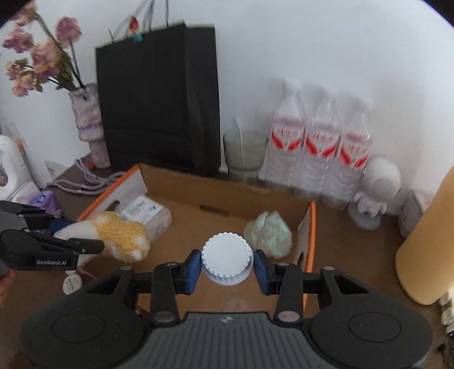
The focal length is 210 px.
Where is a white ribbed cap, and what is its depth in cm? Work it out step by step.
Pixel: (227, 257)
Edges: (227, 232), (227, 285)
Apparent size = 285 − 232 = 53 px
True size ≈ 3.4 cm
Depth = focal length × true size ÷ apparent size = 210 × 3.4 ÷ 53 = 13.5 cm
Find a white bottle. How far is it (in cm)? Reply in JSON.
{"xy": [287, 121], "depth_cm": 32.3}
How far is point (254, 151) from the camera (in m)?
0.372
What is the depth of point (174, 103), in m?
0.306
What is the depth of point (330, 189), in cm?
37.1
